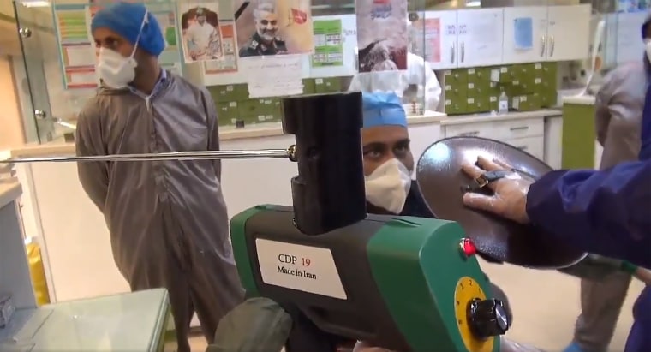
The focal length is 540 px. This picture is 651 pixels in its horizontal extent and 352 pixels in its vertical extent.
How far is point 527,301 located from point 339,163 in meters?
2.39

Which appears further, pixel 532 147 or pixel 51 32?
pixel 532 147

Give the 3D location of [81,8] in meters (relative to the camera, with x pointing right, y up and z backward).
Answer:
(-0.94, 0.65, -2.10)

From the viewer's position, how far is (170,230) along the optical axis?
5.46ft

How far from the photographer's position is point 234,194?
2.24 metres

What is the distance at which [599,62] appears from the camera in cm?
395

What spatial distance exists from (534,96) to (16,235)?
150 inches

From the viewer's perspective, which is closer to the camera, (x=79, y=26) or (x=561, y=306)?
(x=79, y=26)

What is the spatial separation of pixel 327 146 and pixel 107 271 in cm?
203

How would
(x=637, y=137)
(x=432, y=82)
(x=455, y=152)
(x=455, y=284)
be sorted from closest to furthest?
(x=455, y=284) → (x=455, y=152) → (x=637, y=137) → (x=432, y=82)

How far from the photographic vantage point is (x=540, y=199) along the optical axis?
633 millimetres

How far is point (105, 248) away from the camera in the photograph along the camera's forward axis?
7.20ft

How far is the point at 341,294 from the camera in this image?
46cm

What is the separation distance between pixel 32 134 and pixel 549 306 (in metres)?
2.45

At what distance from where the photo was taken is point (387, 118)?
4.68 feet

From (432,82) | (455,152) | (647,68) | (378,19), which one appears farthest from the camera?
(432,82)

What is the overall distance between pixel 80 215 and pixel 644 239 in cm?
205

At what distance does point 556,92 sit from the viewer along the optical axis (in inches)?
164

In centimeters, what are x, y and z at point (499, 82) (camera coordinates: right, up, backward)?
(128, 69, -399)

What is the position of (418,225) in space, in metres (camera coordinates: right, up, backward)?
(0.07, -0.04, -0.43)

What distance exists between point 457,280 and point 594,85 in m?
3.83

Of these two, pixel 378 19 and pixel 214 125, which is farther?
pixel 378 19

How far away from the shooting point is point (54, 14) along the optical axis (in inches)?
83.0
